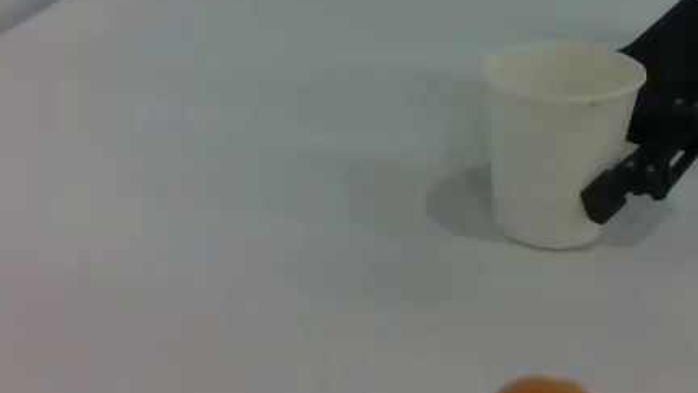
1. Would the gripper, opening to 34mm, be wide enough for the cup?
No.
2. Which way should someone move the cup so it appears centred left-to-right in the photo, with the camera unchanged?
Left.
